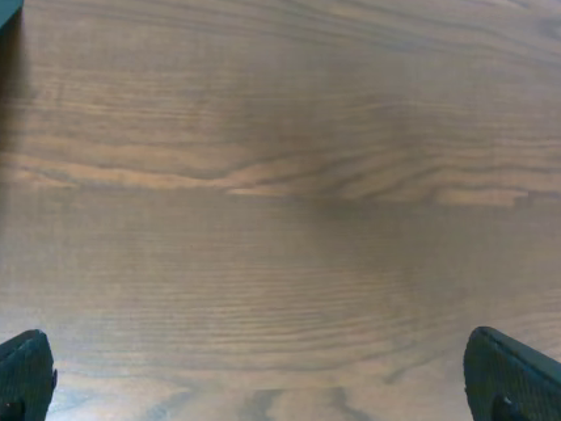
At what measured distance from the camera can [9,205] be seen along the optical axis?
365 millimetres

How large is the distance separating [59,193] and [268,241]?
20.0 cm

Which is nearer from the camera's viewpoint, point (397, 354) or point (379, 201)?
point (397, 354)

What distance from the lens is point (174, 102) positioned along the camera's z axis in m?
0.432

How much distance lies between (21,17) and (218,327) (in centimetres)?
37.5

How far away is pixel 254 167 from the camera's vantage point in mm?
432

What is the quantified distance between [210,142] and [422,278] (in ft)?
0.836

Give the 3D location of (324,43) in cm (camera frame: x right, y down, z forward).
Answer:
(5.0, -19.4, 49.8)

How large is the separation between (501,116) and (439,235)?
184 mm

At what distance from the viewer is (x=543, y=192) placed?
0.506 metres

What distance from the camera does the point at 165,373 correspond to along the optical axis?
1.172 feet

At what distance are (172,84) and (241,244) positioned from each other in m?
0.184

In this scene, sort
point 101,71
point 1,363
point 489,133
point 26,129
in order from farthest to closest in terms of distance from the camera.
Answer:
point 489,133 > point 101,71 > point 26,129 > point 1,363

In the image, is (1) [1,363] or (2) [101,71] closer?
(1) [1,363]

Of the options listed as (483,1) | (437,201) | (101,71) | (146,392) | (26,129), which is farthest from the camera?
(483,1)

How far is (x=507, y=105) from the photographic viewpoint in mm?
533

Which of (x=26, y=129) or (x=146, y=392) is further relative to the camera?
(x=26, y=129)

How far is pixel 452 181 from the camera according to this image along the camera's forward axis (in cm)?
48.2

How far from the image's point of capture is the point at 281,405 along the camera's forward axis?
0.372m

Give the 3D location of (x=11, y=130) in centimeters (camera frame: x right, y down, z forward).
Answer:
(-25.6, -7.6, 38.4)

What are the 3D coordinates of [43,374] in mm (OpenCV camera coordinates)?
(-54, 37, 93)

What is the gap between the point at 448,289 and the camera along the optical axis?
1.451ft

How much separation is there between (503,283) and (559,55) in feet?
1.095
